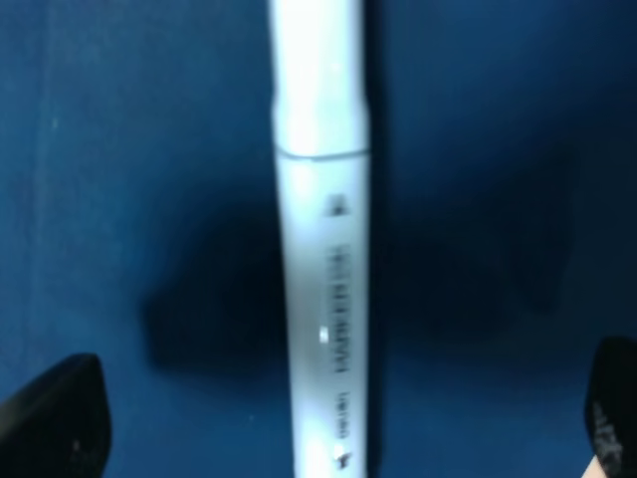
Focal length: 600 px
on the wrist cam picture how far up or down is the pen from where the fingers aim
[millimetres] up: 31 millimetres
sideways move needed to align with the pen (millimetres)? left: 4 millimetres
